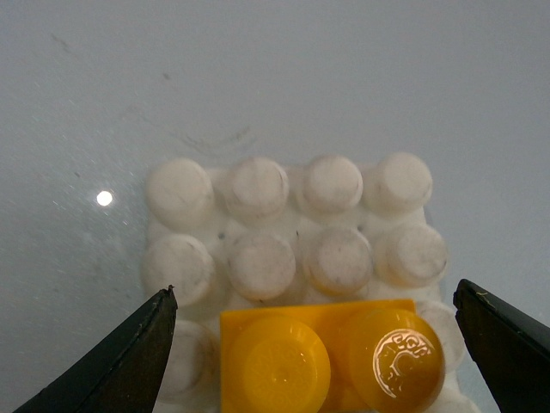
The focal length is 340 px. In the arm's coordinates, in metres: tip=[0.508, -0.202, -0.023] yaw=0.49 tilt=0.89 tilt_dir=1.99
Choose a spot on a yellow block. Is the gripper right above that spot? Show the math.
Yellow block: pixel (331, 358)
Going straight down, the gripper lands at: (286, 298)
Error right in the image ≈ 0.008 m
Error up in the image ≈ -0.020 m
Image right, in the arm's axes = (cos(yaw), sin(yaw)) = (cos(0.49), sin(0.49)) = (0.882, 0.471)
Image up, in the arm's axes = (-sin(yaw), cos(yaw)) = (-0.471, 0.882)
Move = error right × image right + error up × image up = 0.008 × (0.882, 0.471) + (-0.020) × (-0.471, 0.882) = (0.016, -0.014) m
New position = tip + move = (0.508, -0.202) + (0.016, -0.014) = (0.524, -0.216) m
Length of the move = √(0.016² + (-0.014)²) = 0.021 m
Lined up (within 0.02 m)? 0.021 ≥ 0.02, so no
